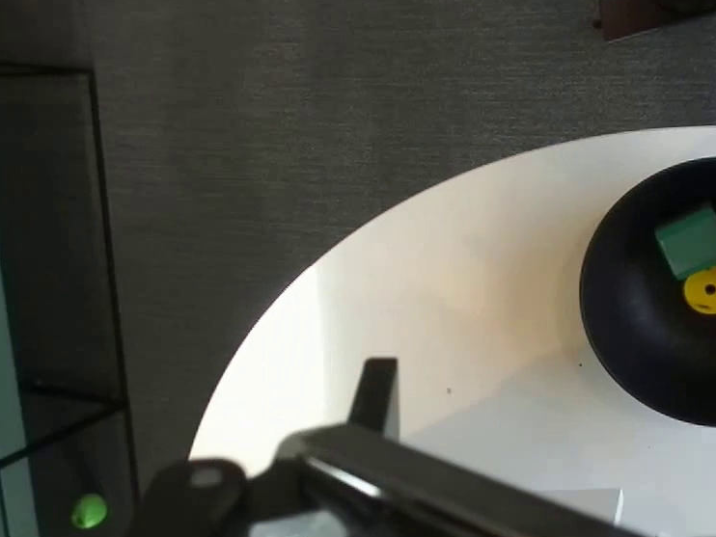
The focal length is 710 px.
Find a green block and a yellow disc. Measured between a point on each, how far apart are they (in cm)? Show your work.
Green block: pixel (692, 239), depth ≈ 45.9 cm
Yellow disc: pixel (709, 289), depth ≈ 48.2 cm
Gap in the image plane ≈ 3.8 cm
Depth gap = 48.2 - 45.9 = 2.3 cm
Straight-line distance = sqrt(gap in the image plane^2 + depth gap^2) = sqrt(3.8^2 + 2.3^2) = 4.4 cm
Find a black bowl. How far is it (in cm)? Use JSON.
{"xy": [697, 369], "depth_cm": 48.3}
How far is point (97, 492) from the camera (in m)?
1.76
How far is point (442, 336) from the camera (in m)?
0.58
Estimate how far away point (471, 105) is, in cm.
124.4
